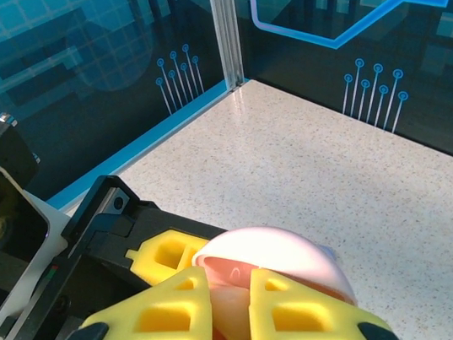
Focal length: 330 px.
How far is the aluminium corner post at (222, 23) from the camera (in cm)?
82.5
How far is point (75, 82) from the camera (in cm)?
62.2
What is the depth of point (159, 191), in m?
0.641
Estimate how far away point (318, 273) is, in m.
0.088
